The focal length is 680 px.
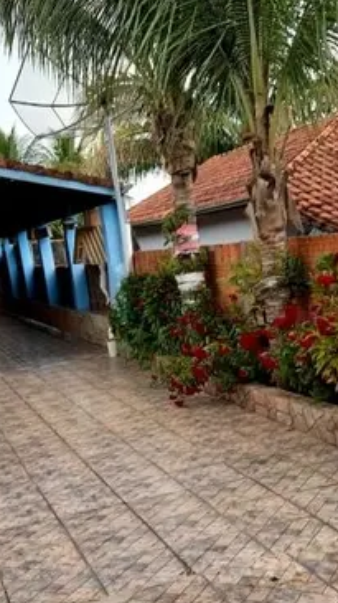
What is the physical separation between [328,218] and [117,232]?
13.1ft

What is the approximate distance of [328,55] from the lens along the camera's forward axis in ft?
22.2

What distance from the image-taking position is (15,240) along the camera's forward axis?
22642 millimetres

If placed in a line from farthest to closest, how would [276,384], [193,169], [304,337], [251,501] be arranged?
[193,169] → [276,384] → [304,337] → [251,501]

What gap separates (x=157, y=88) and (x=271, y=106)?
1.17 meters

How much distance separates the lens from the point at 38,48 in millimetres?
7660

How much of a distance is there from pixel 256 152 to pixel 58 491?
12.9 feet

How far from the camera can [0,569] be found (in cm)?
429

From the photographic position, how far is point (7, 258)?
2553 cm

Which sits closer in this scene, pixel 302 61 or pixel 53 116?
pixel 302 61

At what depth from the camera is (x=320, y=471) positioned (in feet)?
17.7

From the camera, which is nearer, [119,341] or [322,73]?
[322,73]

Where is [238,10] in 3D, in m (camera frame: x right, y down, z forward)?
(0.63, -2.63, 6.62)

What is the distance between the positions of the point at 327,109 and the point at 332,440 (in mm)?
3353

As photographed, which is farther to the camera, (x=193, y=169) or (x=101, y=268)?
(x=101, y=268)

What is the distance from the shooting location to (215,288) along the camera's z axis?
9.55 m

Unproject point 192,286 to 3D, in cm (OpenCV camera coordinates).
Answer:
(31, -19, 927)

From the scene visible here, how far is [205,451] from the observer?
20.8ft

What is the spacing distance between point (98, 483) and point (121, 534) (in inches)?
47.6

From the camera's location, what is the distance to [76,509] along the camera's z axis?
17.1 ft

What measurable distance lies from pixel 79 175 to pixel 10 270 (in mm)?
13580

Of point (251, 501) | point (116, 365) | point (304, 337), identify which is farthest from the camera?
point (116, 365)

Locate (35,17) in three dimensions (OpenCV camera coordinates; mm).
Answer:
(-1377, -2887, 7365)
